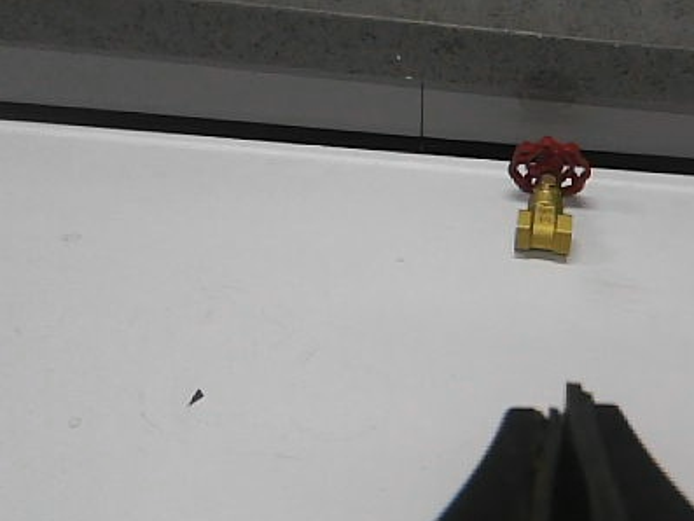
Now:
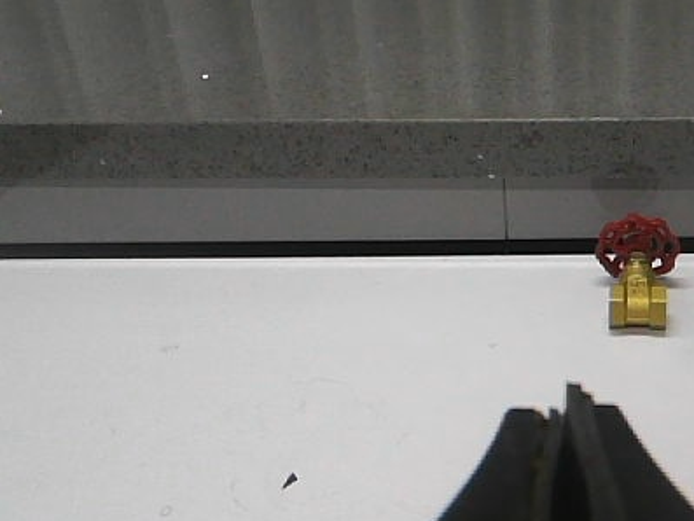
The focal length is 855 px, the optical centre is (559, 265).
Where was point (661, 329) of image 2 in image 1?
[563, 255]
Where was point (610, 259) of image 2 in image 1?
[522, 174]
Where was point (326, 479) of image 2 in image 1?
[232, 398]
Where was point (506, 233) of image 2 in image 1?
[420, 130]
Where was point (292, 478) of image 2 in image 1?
[199, 394]
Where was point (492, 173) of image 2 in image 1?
[409, 75]
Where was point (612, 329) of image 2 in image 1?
[517, 251]
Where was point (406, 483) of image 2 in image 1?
[309, 407]
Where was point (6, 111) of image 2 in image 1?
out of view
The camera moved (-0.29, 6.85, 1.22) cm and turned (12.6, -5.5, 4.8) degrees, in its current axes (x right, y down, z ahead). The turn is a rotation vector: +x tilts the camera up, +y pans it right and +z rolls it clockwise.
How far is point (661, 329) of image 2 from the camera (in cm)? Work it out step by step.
In image 1: (563, 255)
Lens distortion: small
Without the rotation = (563, 255) rotated by (-12.6, 5.5, -4.8) degrees = (654, 442)
Disparity in y = 442 - 329 = 113 px
Pixels from centre = 442 - 265 = 177 px
Depth = (focal length * move down - pixels from centre * move ahead) / disparity = (855 * 6.85 - 177 * 1.22) / 113 = (5856.75 - 215.94) / 113 = 5640.81 / 113 = 49.9 cm
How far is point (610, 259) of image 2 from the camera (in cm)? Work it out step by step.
In image 1: (522, 174)
Lens distortion: small
Without the rotation = (522, 174) rotated by (-12.6, 5.5, -4.8) degrees = (605, 363)
Disparity in y = 363 - 259 = 104 px
Pixels from centre = 363 - 265 = 98 px
Depth = (focal length * move down - pixels from centre * move ahead) / disparity = (855 * 6.85 - 98 * 1.22) / 104 = (5856.75 - 119.56) / 104 = 5737.19 / 104 = 55.2 cm
